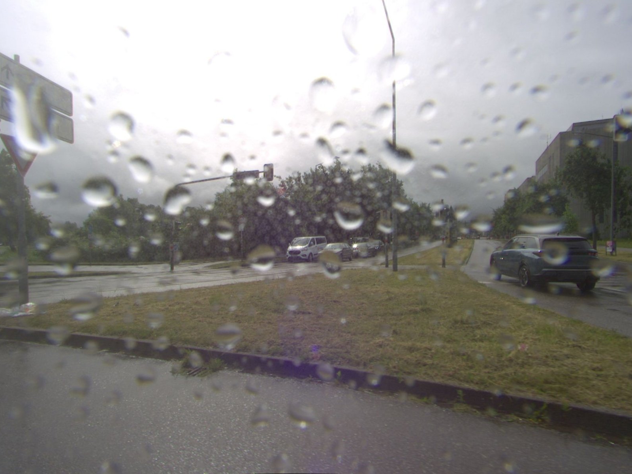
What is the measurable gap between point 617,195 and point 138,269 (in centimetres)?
4124

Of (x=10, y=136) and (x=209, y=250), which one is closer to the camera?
(x=10, y=136)

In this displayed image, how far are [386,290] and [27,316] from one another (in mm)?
7702

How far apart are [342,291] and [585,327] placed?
5.20m

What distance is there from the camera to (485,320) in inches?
261

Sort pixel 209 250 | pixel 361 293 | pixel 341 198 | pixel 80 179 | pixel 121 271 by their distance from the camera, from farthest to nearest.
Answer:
pixel 341 198 → pixel 209 250 → pixel 121 271 → pixel 361 293 → pixel 80 179

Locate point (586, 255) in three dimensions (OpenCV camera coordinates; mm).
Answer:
(7582, 517, 11391)

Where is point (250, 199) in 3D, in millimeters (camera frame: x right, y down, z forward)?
(-6476, -3557, 38021)

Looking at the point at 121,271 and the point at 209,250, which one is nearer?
the point at 121,271

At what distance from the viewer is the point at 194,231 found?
3537cm

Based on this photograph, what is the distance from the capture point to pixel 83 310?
7.39 meters

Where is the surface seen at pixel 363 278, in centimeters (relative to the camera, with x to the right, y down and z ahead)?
(162, 139, 1349)

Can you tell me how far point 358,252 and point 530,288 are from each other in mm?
22338

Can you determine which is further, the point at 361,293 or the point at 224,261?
the point at 224,261

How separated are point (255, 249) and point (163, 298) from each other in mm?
31688

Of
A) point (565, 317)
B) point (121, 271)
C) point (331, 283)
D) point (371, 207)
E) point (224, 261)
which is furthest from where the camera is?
point (371, 207)

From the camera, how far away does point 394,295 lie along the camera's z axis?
9.26m

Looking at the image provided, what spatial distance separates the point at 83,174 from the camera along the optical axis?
8.06 m

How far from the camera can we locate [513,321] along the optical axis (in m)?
6.58

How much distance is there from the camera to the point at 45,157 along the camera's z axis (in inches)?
305

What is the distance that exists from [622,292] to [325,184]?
35.5 m

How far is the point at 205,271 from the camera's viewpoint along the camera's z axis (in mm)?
22495

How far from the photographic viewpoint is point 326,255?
2855 centimetres
